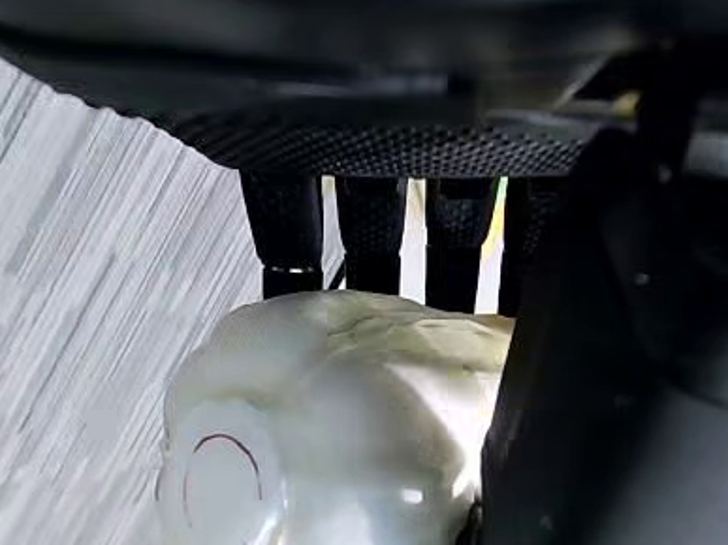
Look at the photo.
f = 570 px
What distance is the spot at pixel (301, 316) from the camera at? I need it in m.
Approximately 0.109 metres
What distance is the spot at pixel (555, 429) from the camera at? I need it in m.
Approximately 0.057 metres
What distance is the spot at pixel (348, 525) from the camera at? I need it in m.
Approximately 0.086 metres
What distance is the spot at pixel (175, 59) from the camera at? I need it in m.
Approximately 0.058 metres
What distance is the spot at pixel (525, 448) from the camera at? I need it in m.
Approximately 0.061 metres
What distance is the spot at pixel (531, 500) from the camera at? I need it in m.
Approximately 0.061 metres
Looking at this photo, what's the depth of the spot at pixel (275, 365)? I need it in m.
Approximately 0.101 metres
